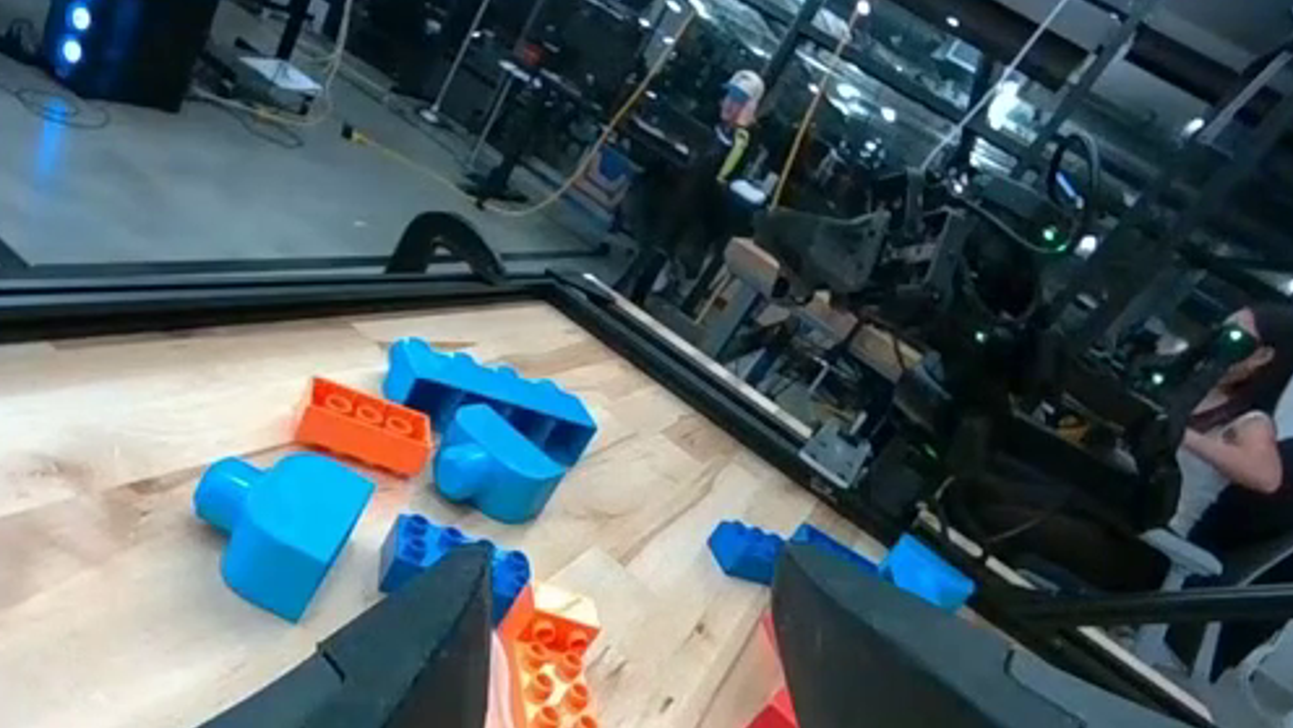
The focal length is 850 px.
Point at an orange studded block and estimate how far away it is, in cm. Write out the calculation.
Location: (355, 426)
Edge pixels: (306, 408), (429, 450)
Size in pixels = sqrt((429 - 306)^2 + (450 - 408)^2) = 130 px
Actual size ≈ 5.6 cm
Distance from the camera = focal length * actual size / size in pixels = 850 * 5.6 / 130 = 36.6 cm
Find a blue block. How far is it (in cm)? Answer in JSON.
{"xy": [288, 507], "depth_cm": 28.3}
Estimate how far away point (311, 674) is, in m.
0.071
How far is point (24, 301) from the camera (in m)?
0.333
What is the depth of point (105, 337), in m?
0.353
